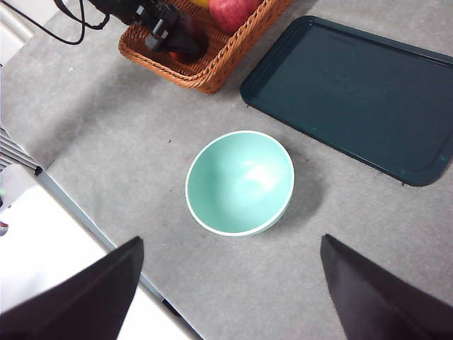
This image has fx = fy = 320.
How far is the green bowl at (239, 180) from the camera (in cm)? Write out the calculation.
Actual size ≈ 12.3 cm
Opposite edges: (185, 183), (293, 183)
Apparent size = 293 - 185 = 108 px
Depth = focal length × actual size / apparent size = 320 × 12.3 / 108 = 36.4 cm
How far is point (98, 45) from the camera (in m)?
0.607
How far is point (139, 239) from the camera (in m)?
0.119
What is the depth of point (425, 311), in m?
0.072
